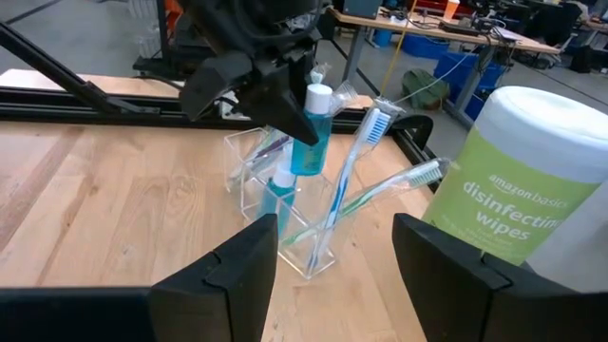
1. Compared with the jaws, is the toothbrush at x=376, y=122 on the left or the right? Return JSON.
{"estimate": "right"}
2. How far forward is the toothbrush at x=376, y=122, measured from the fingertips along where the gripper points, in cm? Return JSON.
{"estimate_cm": 15.3}
